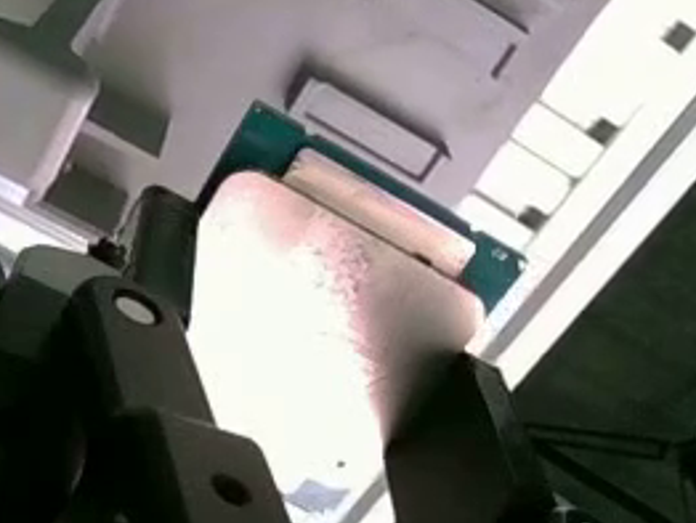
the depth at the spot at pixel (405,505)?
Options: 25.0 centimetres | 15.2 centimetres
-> 15.2 centimetres
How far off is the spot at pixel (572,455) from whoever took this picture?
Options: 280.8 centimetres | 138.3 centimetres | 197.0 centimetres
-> 138.3 centimetres
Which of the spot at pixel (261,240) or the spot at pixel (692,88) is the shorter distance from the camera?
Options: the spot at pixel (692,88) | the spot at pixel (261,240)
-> the spot at pixel (261,240)
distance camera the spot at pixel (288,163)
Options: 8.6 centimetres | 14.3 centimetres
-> 14.3 centimetres
